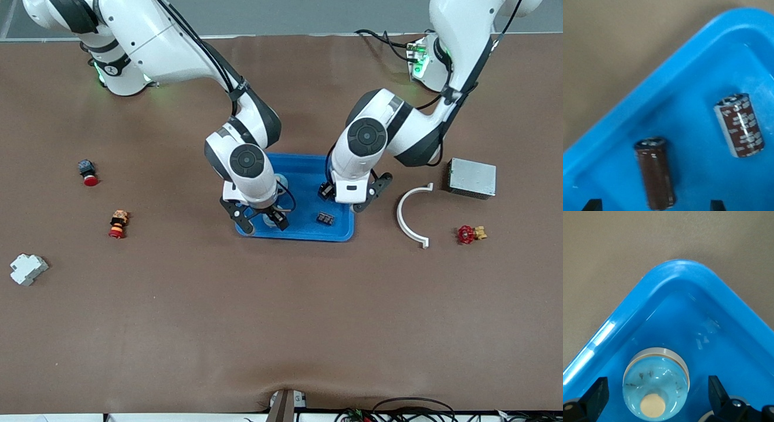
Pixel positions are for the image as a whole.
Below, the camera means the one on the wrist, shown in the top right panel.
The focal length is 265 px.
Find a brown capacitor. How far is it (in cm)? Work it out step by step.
Pixel: (655, 173)
Endpoints: (647, 139), (663, 210)
Span in the image = √((663 - 647)² + (210 - 139)²) = 73 px
Physical span ≈ 6.4 cm
Distance = focal length × physical span / span in the image = 265 × 6.4 / 73 = 23.2 cm
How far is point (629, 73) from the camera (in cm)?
23.4
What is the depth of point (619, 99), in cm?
24.2
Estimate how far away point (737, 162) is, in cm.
24.6
